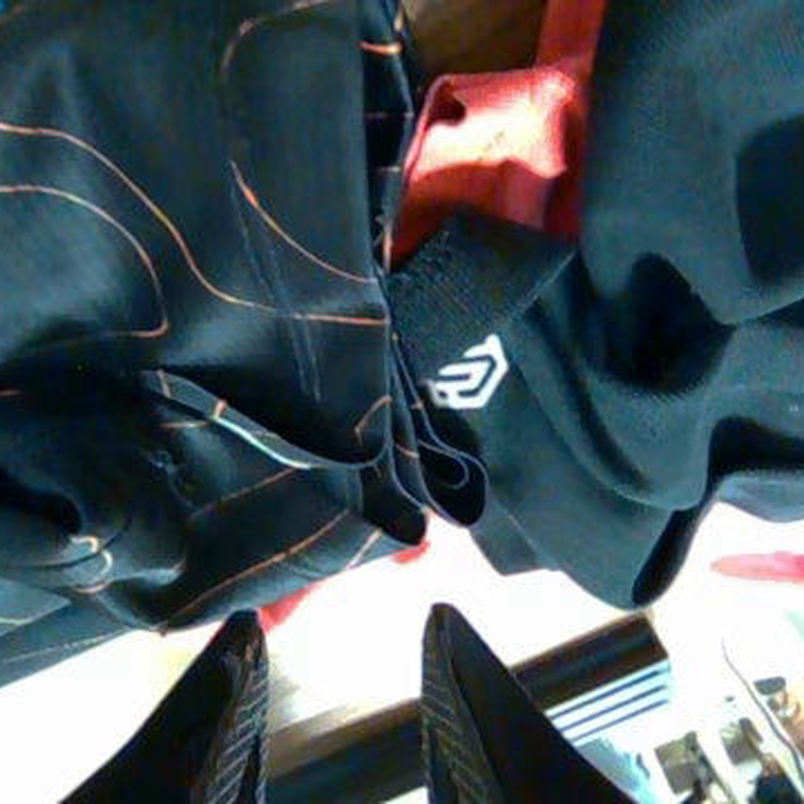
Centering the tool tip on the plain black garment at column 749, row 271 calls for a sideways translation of 7.2cm to the right.
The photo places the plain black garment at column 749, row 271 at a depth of 12.7cm.
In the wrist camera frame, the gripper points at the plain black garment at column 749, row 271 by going up.
